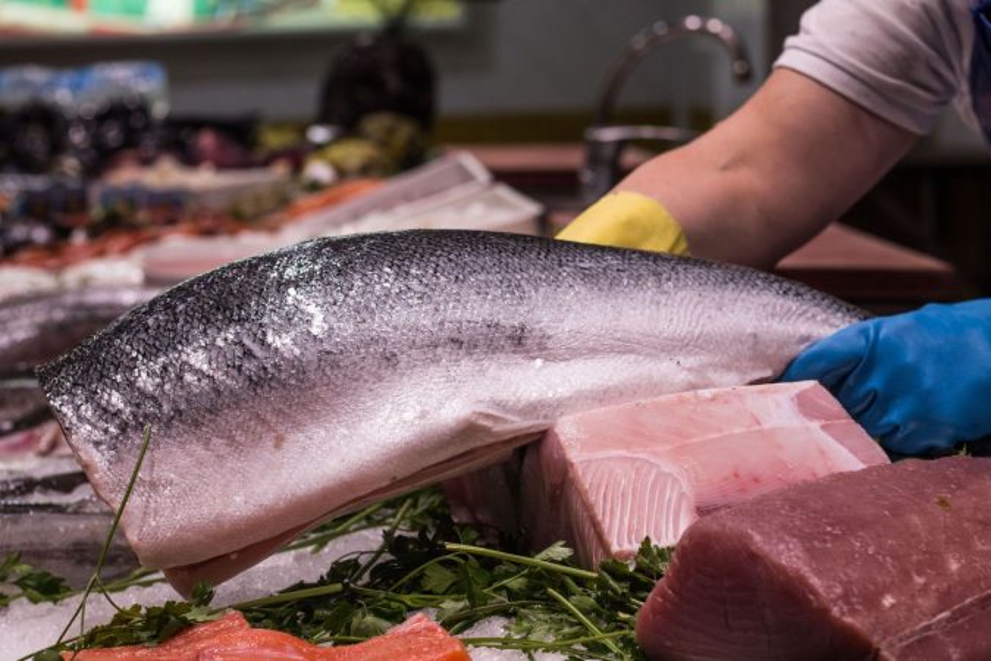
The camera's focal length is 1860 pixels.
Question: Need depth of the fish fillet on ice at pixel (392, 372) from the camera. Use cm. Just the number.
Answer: 113.8

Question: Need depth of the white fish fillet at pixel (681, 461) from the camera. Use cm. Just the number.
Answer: 111.6

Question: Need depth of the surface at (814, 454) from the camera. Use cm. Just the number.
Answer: 112.6

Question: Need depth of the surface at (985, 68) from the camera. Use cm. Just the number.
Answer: 137.7

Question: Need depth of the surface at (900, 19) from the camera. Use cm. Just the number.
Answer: 142.0

